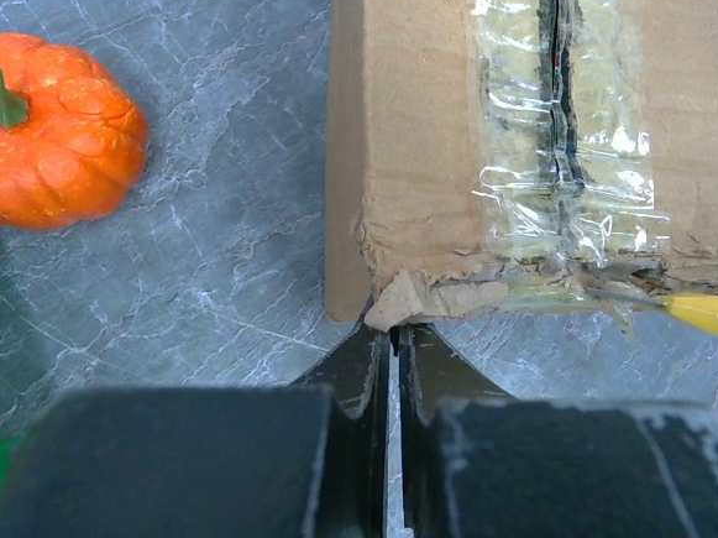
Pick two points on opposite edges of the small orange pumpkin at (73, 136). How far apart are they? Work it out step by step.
Physical size ~ 7.0 cm
Opposite edges: (73, 47), (73, 223)
Apparent size = 223 - 47 = 176 px
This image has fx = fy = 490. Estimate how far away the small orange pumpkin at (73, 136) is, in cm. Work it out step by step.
Distance = focal length * physical size / apparent size = 490 * 7.0 / 176 = 19.5 cm
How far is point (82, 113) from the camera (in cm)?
18.5
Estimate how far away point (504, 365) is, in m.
0.261
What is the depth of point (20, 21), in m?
0.230
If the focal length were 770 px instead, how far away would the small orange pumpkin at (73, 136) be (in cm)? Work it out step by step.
Distance = focal length * physical size / apparent size = 770 * 7.0 / 176 = 30.6 cm
